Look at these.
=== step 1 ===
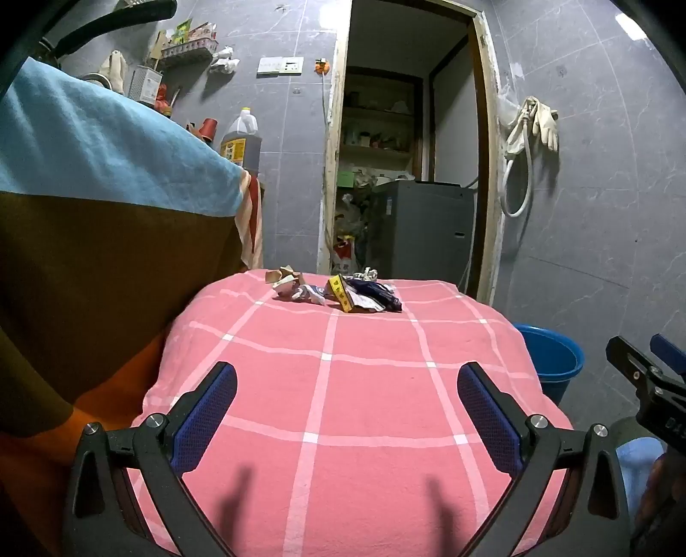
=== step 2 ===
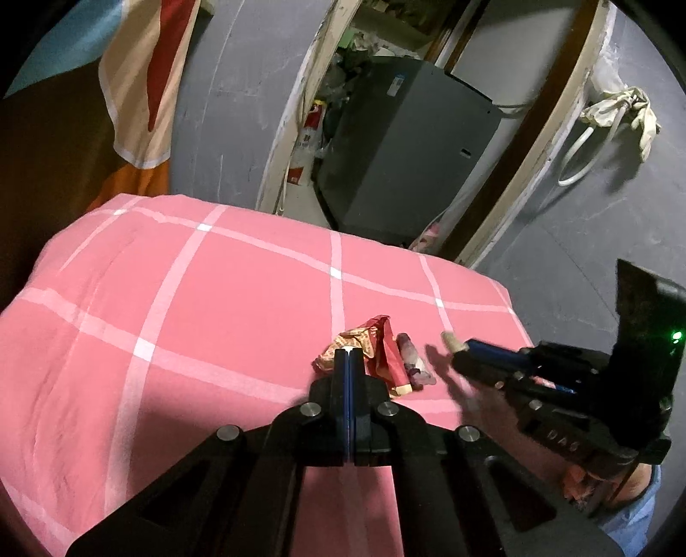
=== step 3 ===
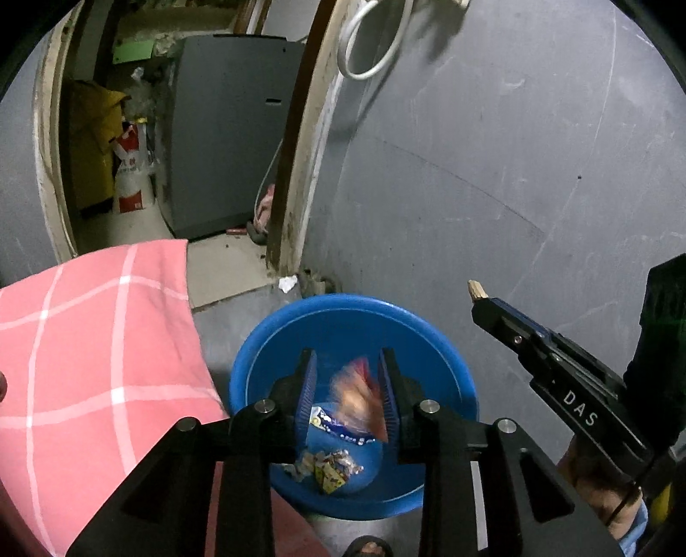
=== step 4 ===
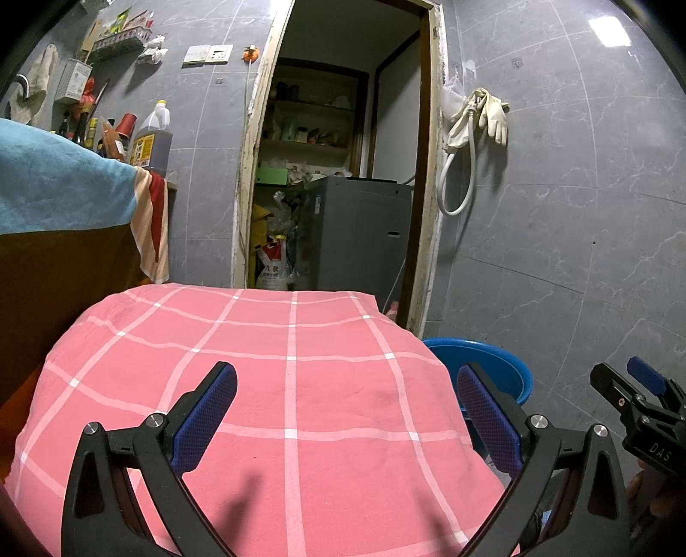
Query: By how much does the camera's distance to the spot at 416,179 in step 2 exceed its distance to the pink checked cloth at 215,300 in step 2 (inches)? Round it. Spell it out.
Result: Thirty-four inches.
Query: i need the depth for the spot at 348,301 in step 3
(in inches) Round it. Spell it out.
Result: Fourteen inches.
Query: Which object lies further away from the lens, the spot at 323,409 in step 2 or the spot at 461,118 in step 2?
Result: The spot at 461,118 in step 2.
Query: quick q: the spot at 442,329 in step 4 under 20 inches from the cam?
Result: No.
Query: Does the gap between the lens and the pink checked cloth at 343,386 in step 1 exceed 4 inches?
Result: Yes.
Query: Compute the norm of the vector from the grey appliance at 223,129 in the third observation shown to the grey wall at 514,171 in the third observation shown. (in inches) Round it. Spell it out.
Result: Thirty-six inches.
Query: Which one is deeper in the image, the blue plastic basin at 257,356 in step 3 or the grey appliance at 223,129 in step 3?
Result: The grey appliance.
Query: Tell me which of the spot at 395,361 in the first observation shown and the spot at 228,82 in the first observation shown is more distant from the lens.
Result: The spot at 228,82 in the first observation shown.
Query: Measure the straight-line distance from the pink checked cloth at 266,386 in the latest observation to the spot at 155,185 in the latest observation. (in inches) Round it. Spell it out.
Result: Twenty-three inches.
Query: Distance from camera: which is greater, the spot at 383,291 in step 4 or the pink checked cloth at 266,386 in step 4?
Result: The spot at 383,291 in step 4.
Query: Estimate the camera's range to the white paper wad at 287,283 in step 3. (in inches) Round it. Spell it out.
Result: Thirty-seven inches.
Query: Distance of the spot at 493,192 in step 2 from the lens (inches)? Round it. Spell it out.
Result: Thirty inches.
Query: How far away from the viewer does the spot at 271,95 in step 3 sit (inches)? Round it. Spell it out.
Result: Thirty-one inches.
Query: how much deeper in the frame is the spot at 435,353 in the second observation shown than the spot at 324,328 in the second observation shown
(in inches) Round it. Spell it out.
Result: One inch.
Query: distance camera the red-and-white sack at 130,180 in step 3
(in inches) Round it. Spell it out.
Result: Thirty-seven inches.
